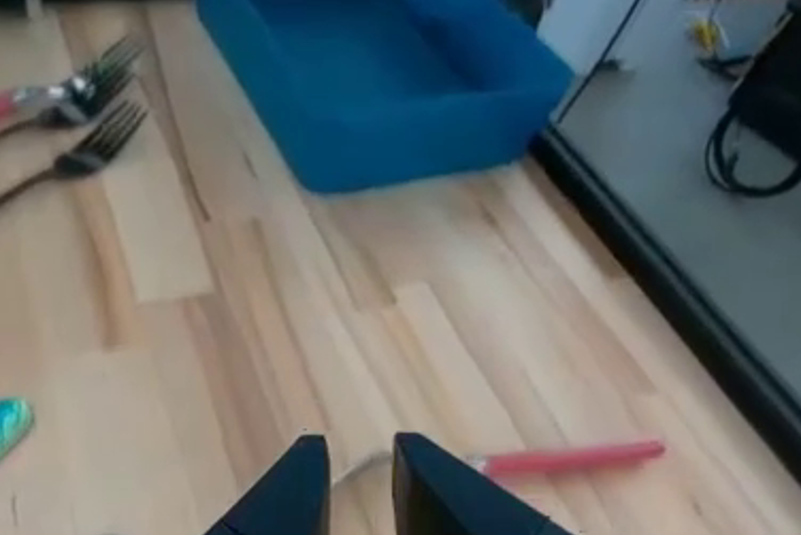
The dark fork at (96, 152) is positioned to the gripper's left.
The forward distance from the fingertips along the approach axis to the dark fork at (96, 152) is 33.5 cm.
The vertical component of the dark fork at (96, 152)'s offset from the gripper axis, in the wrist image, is 1.6 cm up.
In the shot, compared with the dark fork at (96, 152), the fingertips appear lower.
